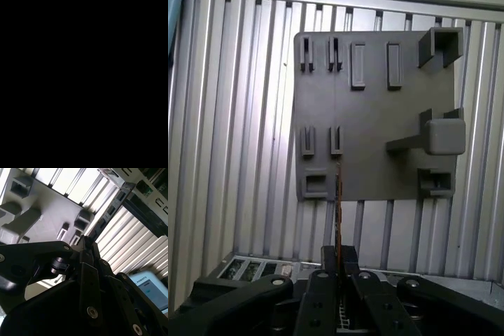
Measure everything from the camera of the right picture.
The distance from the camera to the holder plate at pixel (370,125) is 35.8 cm.
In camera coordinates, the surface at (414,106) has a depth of 36.2 cm.
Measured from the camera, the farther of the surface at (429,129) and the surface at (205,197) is the surface at (205,197).
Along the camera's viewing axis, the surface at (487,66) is 37.8 cm out.
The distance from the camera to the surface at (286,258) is 35.7 cm.
